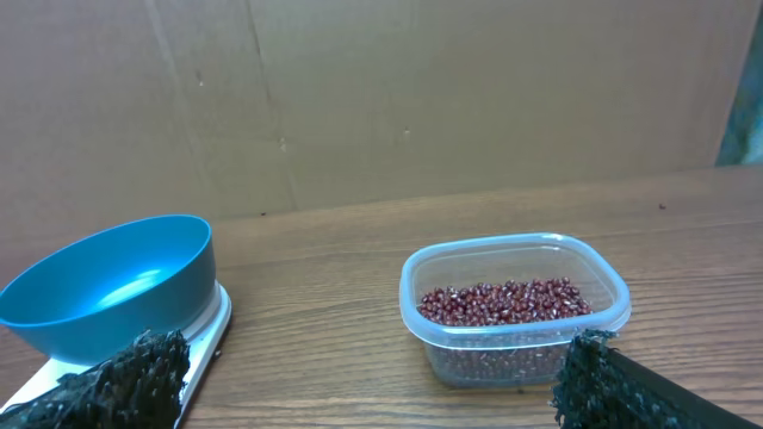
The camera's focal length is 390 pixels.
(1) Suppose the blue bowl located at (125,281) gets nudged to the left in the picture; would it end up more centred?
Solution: no
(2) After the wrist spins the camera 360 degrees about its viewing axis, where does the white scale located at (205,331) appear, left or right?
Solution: left
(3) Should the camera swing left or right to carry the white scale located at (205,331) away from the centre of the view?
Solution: right
